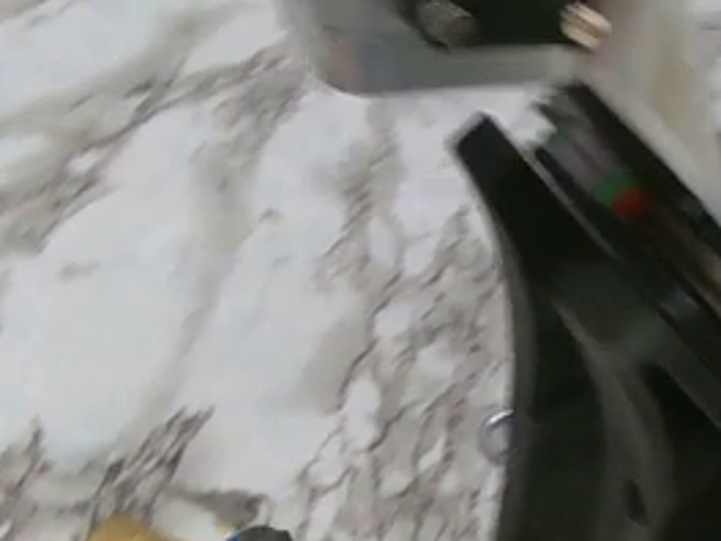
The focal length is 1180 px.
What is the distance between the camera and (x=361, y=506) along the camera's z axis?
0.439 metres

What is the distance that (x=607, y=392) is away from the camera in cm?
19.8

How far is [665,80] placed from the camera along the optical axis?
179mm

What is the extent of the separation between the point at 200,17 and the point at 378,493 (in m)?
0.275

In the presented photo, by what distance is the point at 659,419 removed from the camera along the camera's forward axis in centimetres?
19.2

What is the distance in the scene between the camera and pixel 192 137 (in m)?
0.562

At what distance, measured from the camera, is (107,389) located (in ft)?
1.540

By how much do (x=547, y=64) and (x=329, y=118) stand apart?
40.9cm

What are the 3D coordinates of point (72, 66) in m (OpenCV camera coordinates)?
(-0.120, -0.087, 0.586)

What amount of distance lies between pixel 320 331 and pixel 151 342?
6.2 centimetres

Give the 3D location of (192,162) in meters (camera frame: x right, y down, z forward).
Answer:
(-0.067, -0.044, 0.552)

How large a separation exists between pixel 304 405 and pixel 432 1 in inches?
12.53

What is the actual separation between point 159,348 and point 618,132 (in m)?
0.319

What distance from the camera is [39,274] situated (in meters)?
0.504

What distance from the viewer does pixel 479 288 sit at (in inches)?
20.26

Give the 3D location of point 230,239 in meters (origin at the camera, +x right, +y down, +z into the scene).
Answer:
(-0.049, -0.012, 0.524)

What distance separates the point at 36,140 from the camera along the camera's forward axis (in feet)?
1.812
